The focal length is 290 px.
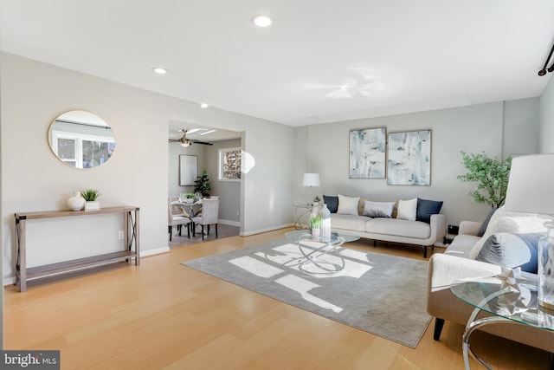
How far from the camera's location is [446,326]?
2438 mm

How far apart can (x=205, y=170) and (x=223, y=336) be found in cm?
682

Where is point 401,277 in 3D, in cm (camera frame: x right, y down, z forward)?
(154, 115, 357)

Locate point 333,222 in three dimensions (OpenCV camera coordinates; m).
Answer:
(1.07, 0.71, 5.48)

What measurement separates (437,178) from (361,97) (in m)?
2.13

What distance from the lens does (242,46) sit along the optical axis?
2.88 meters

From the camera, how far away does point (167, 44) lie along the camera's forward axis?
286cm

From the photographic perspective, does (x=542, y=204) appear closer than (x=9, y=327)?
Yes

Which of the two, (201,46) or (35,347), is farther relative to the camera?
(201,46)

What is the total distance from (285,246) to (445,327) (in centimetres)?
297

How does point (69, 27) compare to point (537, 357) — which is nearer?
point (537, 357)

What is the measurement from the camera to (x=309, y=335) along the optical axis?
2283 millimetres

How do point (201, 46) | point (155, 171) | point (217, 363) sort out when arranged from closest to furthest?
point (217, 363), point (201, 46), point (155, 171)

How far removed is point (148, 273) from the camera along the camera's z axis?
365 cm

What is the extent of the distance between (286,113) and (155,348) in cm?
464

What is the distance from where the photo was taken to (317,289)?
3.15 metres

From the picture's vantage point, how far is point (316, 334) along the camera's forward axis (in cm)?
231

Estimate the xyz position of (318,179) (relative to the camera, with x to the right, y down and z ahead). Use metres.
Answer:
(0.93, -0.12, 6.42)

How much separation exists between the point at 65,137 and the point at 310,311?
3.51m

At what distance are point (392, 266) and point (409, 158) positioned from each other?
2.42m

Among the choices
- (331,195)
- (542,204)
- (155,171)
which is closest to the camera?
(542,204)

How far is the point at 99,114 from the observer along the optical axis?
3.83 metres

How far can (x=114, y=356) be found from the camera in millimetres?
1996
